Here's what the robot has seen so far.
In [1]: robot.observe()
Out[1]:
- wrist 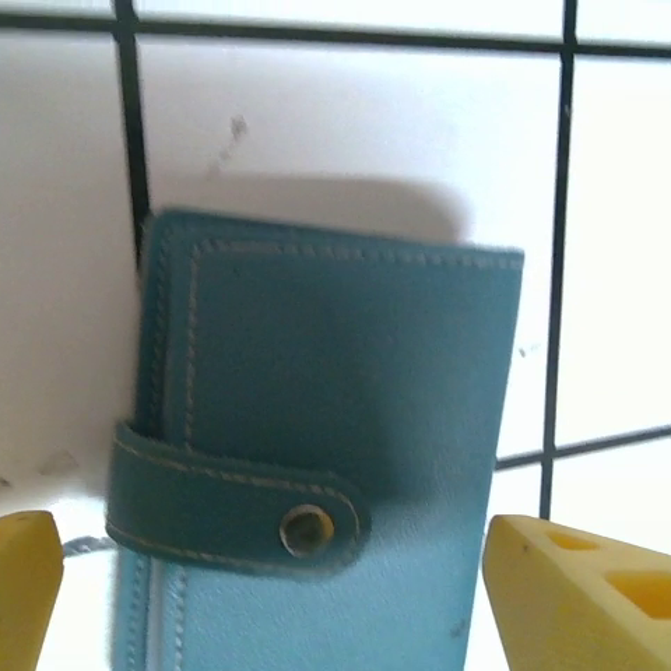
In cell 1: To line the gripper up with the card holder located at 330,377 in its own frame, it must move 21 mm up.
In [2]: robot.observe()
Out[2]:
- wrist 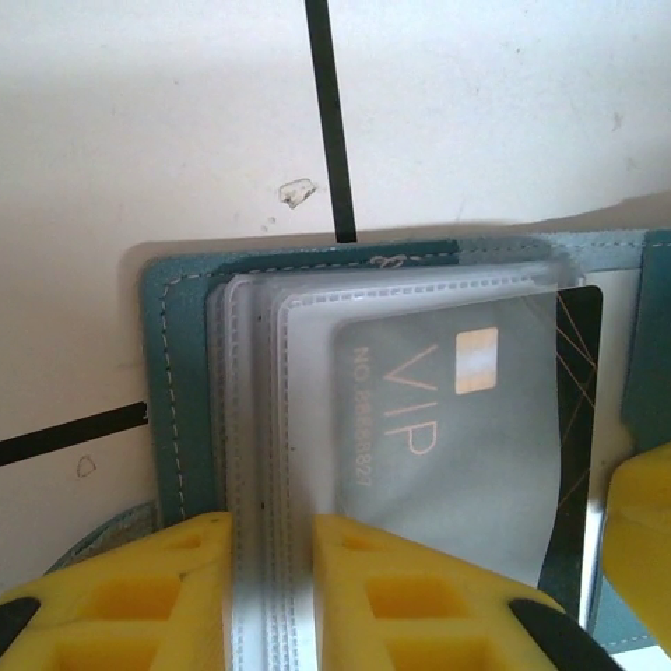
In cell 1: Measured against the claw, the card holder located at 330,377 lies right.
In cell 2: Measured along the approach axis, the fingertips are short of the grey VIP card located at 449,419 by 12 mm.
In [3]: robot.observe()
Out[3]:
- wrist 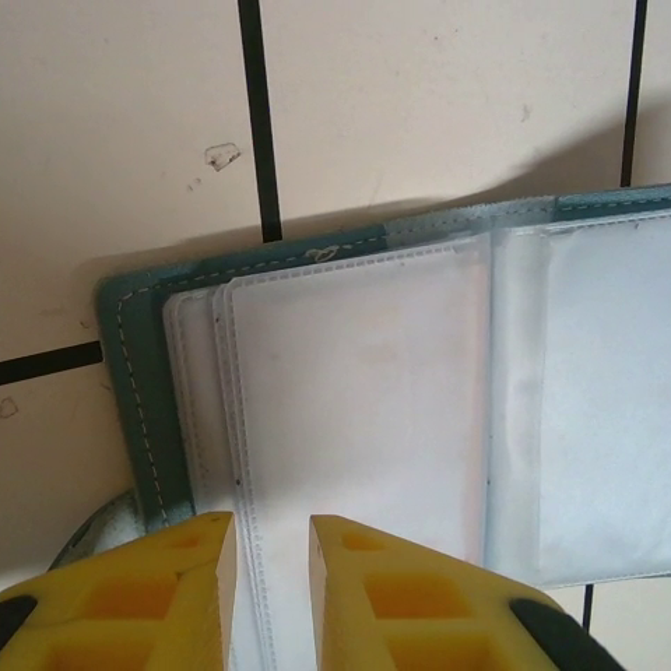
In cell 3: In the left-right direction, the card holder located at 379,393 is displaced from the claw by 22 mm right.
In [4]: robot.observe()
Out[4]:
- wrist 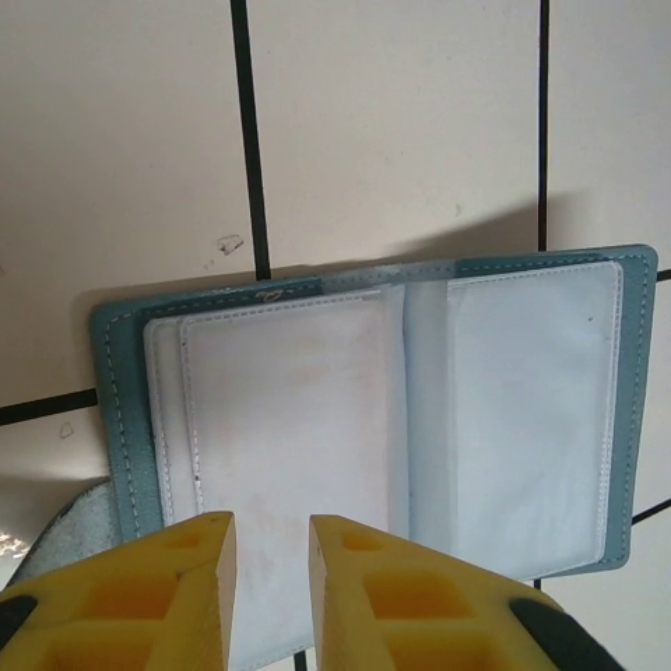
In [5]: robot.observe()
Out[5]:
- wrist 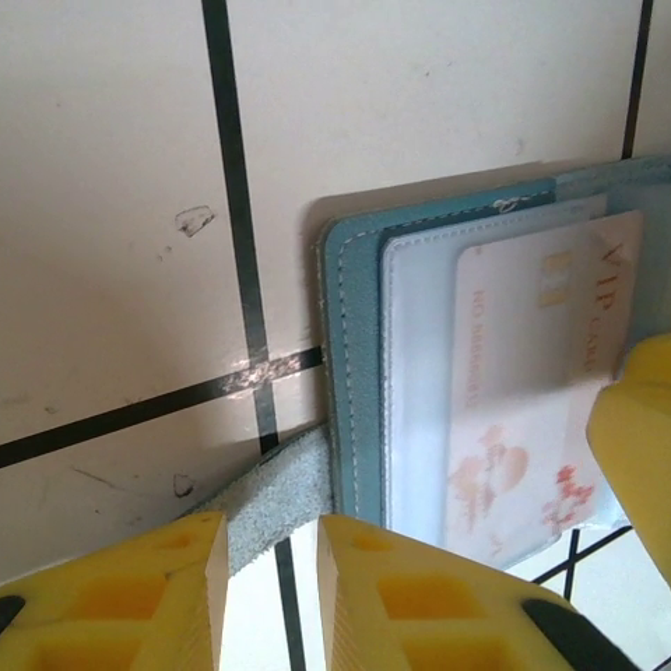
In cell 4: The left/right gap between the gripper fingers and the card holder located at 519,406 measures 72 mm right.
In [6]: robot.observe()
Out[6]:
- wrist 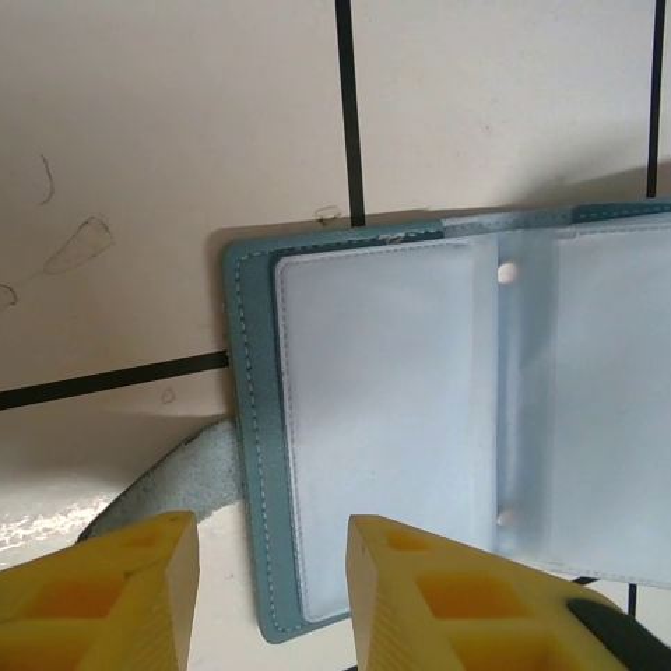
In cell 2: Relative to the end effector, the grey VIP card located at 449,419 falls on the right.
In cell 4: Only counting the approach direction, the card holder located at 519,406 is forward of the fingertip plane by 65 mm.
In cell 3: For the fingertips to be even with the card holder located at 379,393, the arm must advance 27 mm.
